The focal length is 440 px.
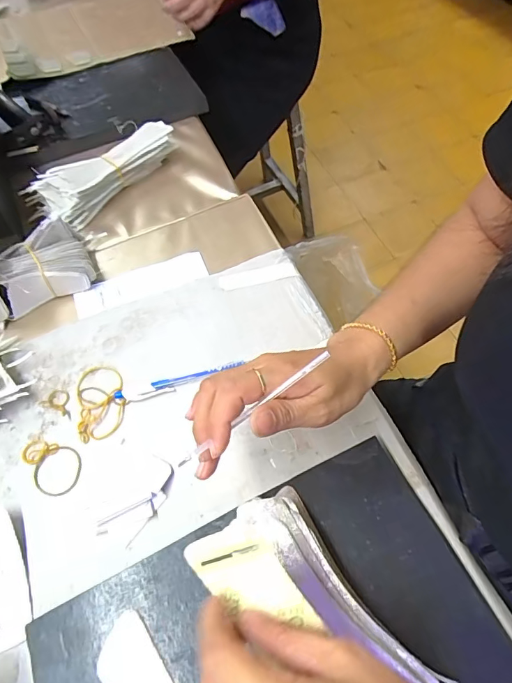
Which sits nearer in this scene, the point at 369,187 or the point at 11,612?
the point at 11,612

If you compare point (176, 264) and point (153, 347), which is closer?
point (153, 347)

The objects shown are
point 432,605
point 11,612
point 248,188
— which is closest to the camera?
point 432,605

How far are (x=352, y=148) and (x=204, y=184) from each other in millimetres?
1241

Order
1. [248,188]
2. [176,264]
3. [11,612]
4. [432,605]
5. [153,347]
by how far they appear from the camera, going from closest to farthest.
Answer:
[432,605] < [11,612] < [153,347] < [176,264] < [248,188]

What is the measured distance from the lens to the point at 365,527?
342mm

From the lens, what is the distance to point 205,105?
0.660 metres

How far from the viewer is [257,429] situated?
0.852ft

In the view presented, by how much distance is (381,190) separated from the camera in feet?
5.142

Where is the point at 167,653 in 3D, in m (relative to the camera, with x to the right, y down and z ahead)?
(-0.062, 0.218, 0.308)

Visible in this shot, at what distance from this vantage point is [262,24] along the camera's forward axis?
85.9 centimetres

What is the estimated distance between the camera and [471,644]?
0.294m

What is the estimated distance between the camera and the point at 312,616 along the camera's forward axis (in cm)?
23.3

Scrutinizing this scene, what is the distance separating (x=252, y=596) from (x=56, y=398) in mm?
287

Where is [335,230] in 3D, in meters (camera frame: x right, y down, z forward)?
(0.270, -0.378, 1.509)

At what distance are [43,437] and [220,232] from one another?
30.2 centimetres

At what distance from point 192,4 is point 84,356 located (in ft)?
1.907

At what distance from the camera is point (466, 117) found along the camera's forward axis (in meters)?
1.653

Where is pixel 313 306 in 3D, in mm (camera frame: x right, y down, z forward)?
(61, -37, 467)

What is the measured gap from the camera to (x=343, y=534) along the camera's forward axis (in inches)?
13.40

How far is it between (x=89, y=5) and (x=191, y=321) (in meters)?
0.679

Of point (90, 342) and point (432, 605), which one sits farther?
point (90, 342)

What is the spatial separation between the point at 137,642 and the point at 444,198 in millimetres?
1534
